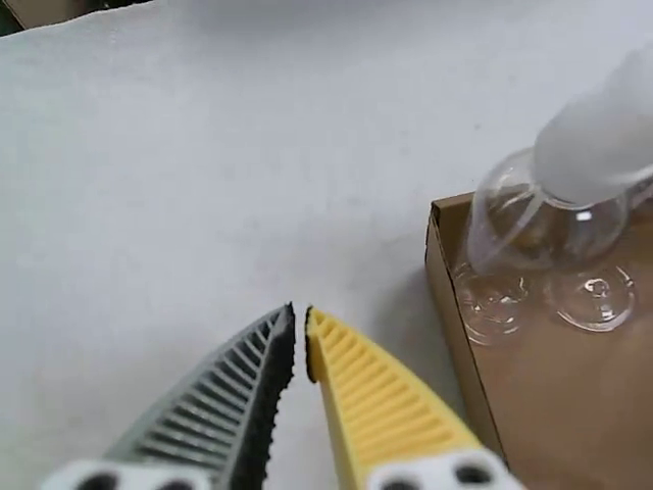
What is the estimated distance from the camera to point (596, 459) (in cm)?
18.3

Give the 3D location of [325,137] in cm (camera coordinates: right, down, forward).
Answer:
(0.1, -6.9, 28.9)

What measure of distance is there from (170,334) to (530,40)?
28.4 cm

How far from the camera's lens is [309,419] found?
206 millimetres

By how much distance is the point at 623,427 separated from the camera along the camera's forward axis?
18.6 centimetres

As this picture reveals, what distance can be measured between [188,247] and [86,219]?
0.08m

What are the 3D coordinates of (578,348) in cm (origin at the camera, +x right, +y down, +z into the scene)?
(11.2, 4.5, 20.4)

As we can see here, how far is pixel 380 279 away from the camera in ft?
0.76

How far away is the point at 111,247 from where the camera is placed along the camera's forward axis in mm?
274

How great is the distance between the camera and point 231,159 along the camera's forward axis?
11.57 inches

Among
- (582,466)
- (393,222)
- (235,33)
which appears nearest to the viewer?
(582,466)

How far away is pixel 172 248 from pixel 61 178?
113 millimetres

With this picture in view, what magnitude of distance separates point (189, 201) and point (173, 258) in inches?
1.58

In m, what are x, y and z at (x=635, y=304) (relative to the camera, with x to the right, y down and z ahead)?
(0.141, 0.026, 0.210)

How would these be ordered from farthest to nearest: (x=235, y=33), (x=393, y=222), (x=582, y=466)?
(x=235, y=33), (x=393, y=222), (x=582, y=466)

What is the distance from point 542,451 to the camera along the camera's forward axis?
18.7 cm

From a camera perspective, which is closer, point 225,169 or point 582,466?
point 582,466

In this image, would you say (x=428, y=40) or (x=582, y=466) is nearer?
(x=582, y=466)

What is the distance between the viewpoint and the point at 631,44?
28.3 cm

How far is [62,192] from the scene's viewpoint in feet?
1.00

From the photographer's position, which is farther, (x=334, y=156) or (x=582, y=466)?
(x=334, y=156)

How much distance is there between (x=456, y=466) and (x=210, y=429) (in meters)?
0.04
